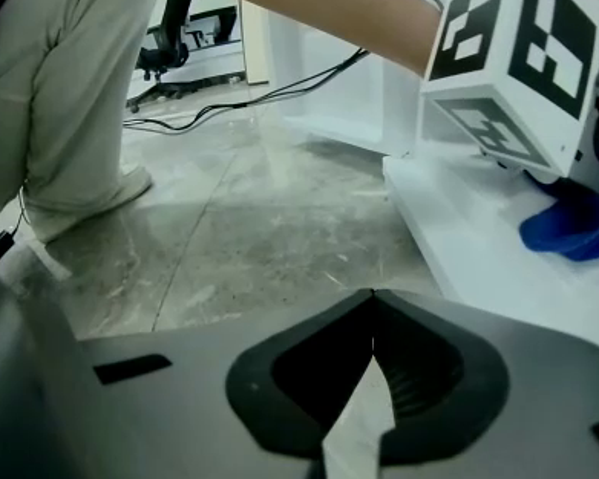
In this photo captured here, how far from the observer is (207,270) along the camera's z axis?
0.859 ft

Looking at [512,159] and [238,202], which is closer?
[512,159]

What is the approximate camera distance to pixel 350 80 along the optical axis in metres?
0.29

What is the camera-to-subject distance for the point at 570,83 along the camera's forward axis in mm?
36

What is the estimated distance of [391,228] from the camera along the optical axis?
251mm

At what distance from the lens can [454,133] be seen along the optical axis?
20.8 cm

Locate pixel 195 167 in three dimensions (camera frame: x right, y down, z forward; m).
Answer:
(-0.222, -0.138, 0.469)

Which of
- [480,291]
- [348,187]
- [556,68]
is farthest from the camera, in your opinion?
[348,187]

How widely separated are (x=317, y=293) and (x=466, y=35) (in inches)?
8.56

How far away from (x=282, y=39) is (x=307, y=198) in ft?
0.98

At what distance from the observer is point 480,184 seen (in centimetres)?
16.5

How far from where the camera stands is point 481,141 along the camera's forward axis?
0.306 feet

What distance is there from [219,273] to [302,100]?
0.34 meters

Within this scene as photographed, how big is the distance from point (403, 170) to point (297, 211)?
0.14 metres

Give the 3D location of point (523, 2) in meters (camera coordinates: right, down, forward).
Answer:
(0.076, -0.083, 0.028)

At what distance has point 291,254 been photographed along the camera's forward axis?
256mm

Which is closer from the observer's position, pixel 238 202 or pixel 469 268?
pixel 469 268

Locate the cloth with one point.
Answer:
(595, 205)
